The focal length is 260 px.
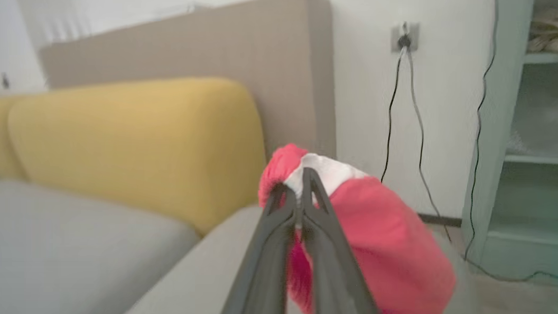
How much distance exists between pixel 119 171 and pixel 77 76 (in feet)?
2.559

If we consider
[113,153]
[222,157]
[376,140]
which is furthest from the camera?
[376,140]

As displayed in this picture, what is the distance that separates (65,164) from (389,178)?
130.4 cm

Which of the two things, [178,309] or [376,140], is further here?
[376,140]

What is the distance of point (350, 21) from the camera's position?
0.910m

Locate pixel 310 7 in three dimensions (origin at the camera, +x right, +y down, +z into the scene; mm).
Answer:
(94, -447, 753)

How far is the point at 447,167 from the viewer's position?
3.085 ft

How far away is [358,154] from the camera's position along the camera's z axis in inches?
42.98

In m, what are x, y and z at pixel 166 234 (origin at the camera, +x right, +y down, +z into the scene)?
(-0.267, 0.185, 0.628)

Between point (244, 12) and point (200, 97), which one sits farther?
point (244, 12)

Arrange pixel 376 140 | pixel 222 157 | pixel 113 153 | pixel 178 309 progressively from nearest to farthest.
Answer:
pixel 178 309
pixel 222 157
pixel 113 153
pixel 376 140

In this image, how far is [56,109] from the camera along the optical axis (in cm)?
91.8

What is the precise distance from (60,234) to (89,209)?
0.113 meters

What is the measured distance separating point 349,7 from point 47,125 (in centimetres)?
119.9

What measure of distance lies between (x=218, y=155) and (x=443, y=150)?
81.1 centimetres

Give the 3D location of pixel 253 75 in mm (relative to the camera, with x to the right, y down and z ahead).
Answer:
(-83, -275, 876)

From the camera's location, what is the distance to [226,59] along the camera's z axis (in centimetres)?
90.1

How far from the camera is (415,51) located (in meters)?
0.854

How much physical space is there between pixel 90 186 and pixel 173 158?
47.2cm

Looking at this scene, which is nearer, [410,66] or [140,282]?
[140,282]

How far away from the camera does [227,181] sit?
2.521 feet

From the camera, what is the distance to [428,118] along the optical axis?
914mm

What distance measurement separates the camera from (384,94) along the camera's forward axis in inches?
37.57
